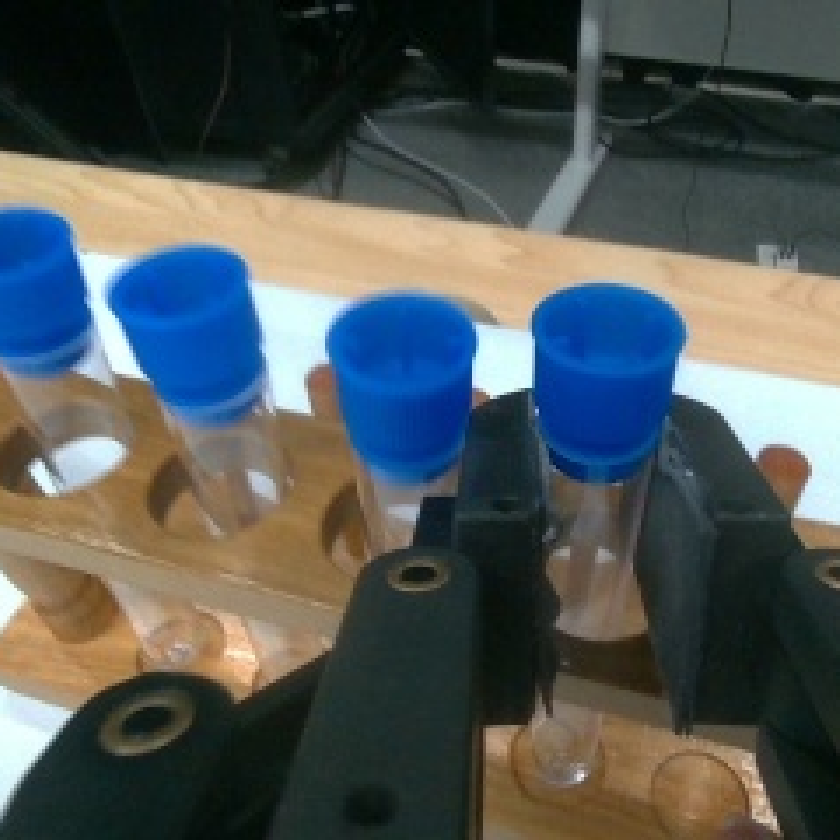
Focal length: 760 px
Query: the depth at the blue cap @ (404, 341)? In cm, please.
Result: Estimated at 7.3 cm.
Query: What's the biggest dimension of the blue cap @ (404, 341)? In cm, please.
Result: 1.9 cm end to end.
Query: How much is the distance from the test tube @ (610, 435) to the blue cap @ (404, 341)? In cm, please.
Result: Roughly 2.2 cm in a straight line.
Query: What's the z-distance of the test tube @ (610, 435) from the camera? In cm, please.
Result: 7.1 cm.
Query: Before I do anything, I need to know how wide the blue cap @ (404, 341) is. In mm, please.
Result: I'd put it at 12 mm.
